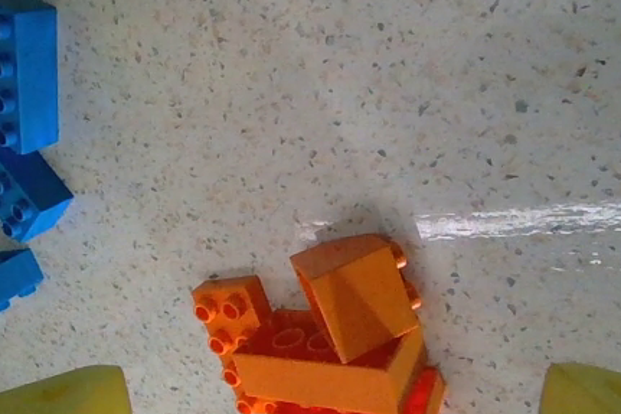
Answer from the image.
**Question:** Which is horizontally closer to the right edge of the image, the blue two-by-four studded plastic brick near <20, 186> or the bright orange lego near <286, 364>?
**Answer:** the bright orange lego

**Question:** Wedging a spacer between the blue lego near <10, 46> and the bright orange lego near <286, 364>, should it be placed just right or left of the blue lego near <10, 46> in the image?
**Answer:** right

**Question:** To move the blue two-by-four studded plastic brick near <20, 186> away from the middle of the image, do I slide it left or right?
**Answer:** left

**Question:** From the camera's view, which side of the gripper, right or left, is opposite the side the blue lego near <10, 46> is on?
**Answer:** right

